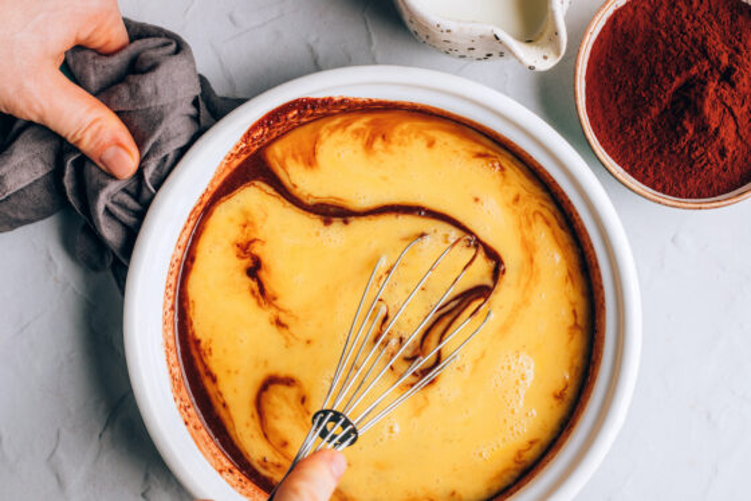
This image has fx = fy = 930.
[request] Estimate the distance from the camera to the metal whisk @ <364, 367>.
[reply] Roughly 18.0 inches.
[request] Next, the distance between the metal whisk @ <364, 367> and the round white dish rim @ <393, 90>.
[reply] ~5.3 inches
[request] What's the z-distance of the round white dish rim @ <393, 90> from the camera?
[reply] About 17.6 inches from the camera.
[request] Find the depth of the point at <683, 404>.
[reply] Approximately 19.3 inches.
[request] is the camera less than 10 inches away from the point at <244, 82>
Answer yes or no.
[reply] No.
